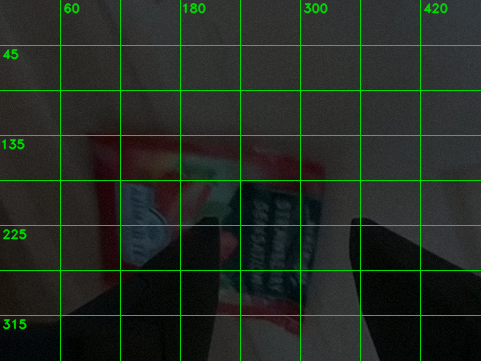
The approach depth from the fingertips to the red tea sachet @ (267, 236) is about 2.1cm.
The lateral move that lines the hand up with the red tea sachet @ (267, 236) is 0.5cm left.
